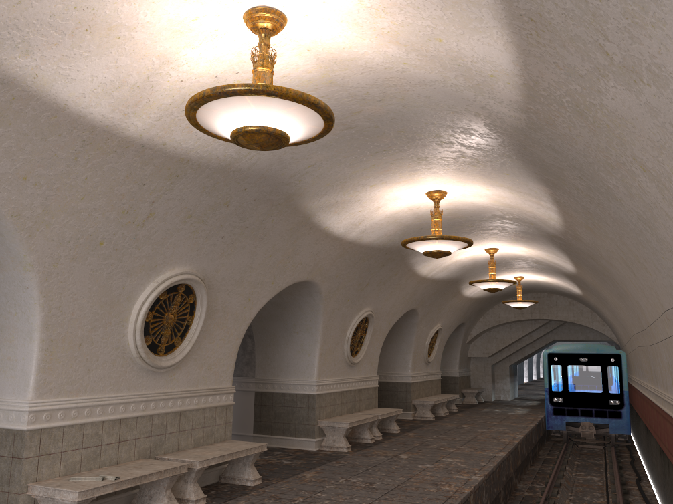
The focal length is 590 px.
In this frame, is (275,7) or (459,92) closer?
(275,7)

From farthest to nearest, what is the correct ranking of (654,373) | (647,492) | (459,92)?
(647,492) > (654,373) > (459,92)

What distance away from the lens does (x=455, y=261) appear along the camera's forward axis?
13535mm

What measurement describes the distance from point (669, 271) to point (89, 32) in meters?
4.73

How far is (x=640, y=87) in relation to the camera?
2.74 m

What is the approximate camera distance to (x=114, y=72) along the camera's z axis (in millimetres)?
4408

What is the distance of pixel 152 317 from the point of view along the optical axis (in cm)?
666

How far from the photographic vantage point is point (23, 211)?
4.86 meters

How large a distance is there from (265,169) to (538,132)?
2.97m

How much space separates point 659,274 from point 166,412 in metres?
5.47

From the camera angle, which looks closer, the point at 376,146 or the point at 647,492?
the point at 376,146

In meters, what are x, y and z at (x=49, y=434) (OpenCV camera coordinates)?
(-2.68, 1.71, 5.54)

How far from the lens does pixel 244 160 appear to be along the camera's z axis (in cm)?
619

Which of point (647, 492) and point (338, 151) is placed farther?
point (647, 492)

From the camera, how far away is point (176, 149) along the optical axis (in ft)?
18.1

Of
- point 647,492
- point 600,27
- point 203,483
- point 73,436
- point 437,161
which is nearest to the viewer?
point 600,27

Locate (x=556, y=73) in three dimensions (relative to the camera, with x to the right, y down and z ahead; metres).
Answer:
(1.29, -1.05, 3.48)

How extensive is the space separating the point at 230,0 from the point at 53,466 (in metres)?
4.47

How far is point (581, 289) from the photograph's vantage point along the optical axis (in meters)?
15.8

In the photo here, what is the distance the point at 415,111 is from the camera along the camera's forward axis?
5609 millimetres

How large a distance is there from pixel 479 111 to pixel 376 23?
57.2 inches

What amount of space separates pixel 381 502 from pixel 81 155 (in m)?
4.98

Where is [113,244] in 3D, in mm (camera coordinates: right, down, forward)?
(-2183, -75, 5814)
